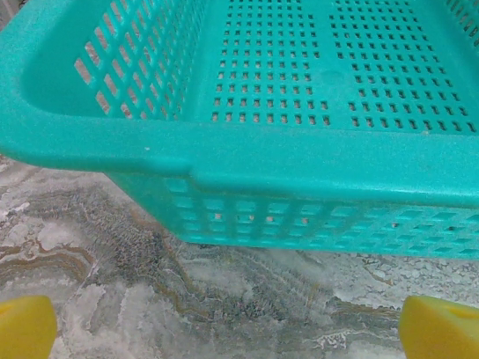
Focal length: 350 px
Q: Measured only along the gripper's pointing direction, how far away from the fingertips is the teal basket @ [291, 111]?
A: approx. 6.2 inches
Q: Where does the teal basket lie vertically with respect to the gripper's line of approach, according to the wrist camera?
A: up by 0.7 inches
